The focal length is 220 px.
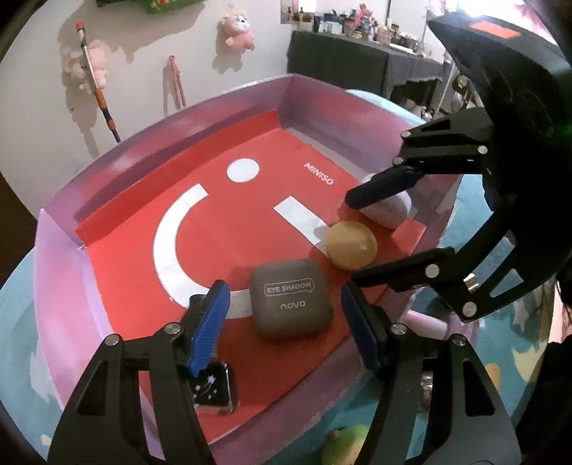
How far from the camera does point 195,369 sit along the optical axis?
0.201 ft

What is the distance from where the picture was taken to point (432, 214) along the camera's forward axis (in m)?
0.185

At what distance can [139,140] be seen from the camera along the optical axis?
15.5 cm

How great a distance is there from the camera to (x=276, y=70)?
46.36 inches

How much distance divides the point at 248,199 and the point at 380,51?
42.81 inches

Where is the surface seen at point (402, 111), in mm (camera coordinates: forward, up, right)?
(336, 225, 226)

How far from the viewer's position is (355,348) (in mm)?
109

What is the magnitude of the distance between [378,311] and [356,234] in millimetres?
74

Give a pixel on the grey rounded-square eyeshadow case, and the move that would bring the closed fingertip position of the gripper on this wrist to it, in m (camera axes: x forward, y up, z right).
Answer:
[290,299], offset (-0.006, -0.007, 0.004)

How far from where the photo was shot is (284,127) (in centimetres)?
26.5

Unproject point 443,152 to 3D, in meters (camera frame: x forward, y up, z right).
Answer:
(0.108, 0.048, 0.102)

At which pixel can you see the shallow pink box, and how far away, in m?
[179,118], 0.171 m

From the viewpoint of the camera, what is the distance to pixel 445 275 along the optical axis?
0.279 feet

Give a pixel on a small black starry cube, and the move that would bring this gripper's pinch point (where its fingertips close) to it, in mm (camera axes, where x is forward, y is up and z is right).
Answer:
[215,390], offset (-42, -50, -36)

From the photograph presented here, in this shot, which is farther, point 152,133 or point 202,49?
point 202,49

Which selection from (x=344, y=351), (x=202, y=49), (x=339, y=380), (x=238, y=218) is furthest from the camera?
(x=202, y=49)

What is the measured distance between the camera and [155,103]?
0.845 meters

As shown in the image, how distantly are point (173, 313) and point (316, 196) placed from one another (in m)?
0.153

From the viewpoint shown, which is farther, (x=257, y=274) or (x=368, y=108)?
(x=368, y=108)

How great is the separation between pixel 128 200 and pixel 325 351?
20.7cm
